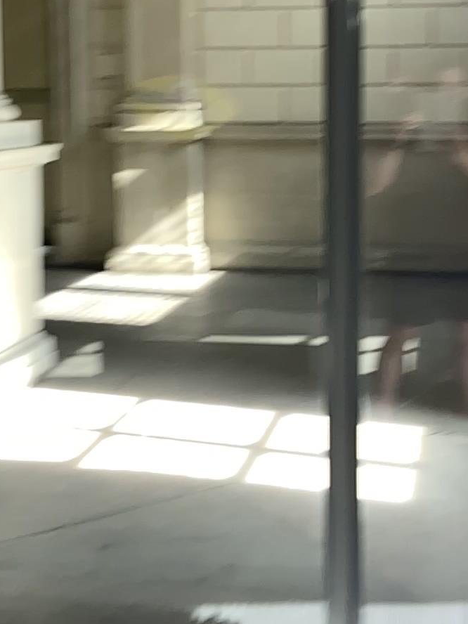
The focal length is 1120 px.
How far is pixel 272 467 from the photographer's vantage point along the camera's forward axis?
479 cm

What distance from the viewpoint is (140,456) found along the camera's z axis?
4931 mm

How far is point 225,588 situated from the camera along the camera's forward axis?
3704 millimetres

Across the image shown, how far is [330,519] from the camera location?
3.42 meters

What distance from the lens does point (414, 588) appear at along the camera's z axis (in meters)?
3.67

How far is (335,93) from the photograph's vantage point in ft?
7.70

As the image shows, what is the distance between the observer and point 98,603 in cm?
365
